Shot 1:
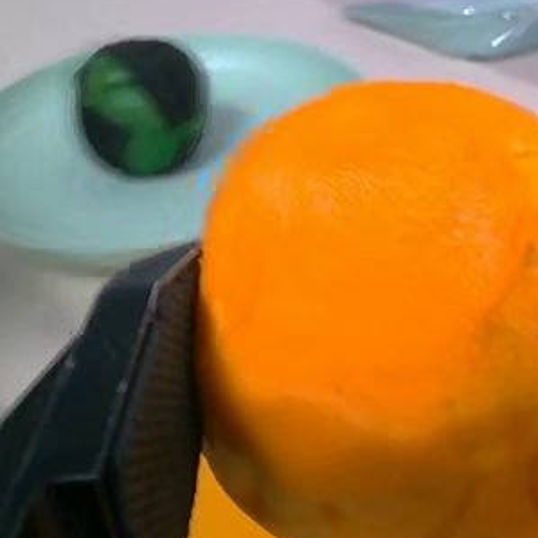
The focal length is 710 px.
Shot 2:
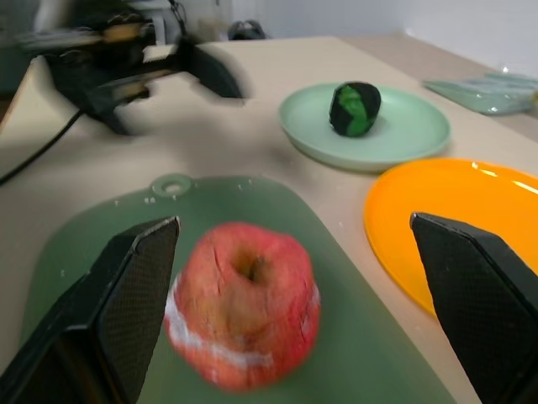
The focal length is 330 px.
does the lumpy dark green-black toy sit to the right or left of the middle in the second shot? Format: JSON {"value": "right"}
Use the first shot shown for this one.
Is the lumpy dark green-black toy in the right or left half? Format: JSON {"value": "left"}
